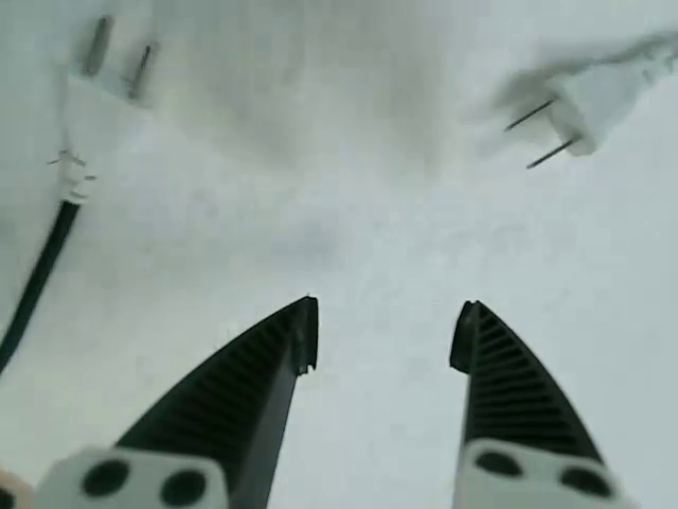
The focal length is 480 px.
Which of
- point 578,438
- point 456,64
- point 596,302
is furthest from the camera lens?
point 596,302

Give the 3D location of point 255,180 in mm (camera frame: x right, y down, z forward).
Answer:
(-30, -24, 154)

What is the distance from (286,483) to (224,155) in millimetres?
143

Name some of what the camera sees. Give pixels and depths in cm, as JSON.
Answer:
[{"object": "white plug", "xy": [593, 101], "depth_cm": 14.4}, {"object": "dark-corded plug", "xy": [101, 90], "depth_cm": 14.2}]

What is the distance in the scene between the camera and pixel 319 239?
0.163 metres

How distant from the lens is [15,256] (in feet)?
0.535

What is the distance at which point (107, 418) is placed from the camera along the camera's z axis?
0.630 feet

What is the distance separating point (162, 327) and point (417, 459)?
0.119 m

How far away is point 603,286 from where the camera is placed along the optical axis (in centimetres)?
17.4

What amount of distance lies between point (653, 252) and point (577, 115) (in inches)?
2.38

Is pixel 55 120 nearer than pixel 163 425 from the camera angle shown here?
No

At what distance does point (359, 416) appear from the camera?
195 mm

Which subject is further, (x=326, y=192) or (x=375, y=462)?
(x=375, y=462)

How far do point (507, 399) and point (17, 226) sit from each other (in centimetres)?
16.0

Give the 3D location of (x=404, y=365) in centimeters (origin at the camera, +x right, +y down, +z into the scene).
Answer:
(2.1, 4.3, 18.5)

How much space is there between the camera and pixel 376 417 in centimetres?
19.5

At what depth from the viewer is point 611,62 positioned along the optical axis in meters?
0.143

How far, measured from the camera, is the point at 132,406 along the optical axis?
0.190 meters
